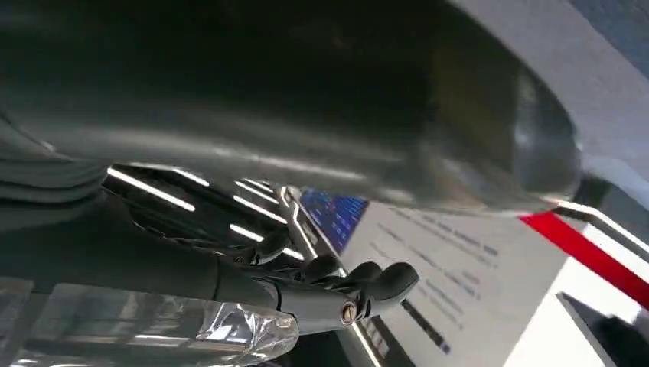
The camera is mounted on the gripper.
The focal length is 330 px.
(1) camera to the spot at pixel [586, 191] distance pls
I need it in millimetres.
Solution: 2625 mm
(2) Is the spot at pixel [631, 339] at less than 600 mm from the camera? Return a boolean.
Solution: False
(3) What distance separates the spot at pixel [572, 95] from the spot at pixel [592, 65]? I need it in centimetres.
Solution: 31.9 cm
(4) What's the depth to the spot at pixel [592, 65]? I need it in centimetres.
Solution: 141.3 cm
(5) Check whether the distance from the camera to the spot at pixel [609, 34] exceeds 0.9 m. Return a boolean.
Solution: True
